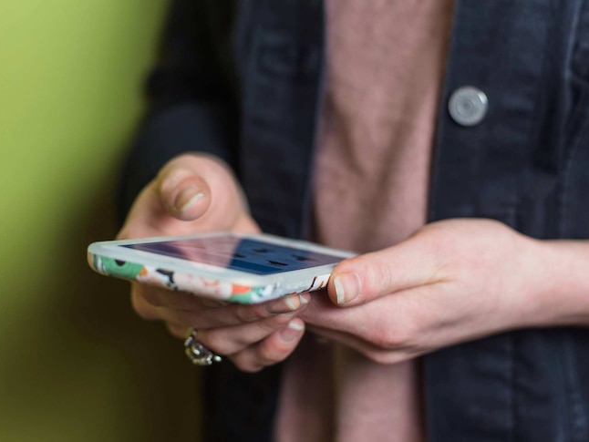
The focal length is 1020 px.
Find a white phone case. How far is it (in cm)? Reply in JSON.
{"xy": [208, 272], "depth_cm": 40.0}
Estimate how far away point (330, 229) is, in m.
0.591
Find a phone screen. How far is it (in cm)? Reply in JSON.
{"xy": [239, 254], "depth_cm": 46.4}
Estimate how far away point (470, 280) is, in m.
0.488
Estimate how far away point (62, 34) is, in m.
0.583
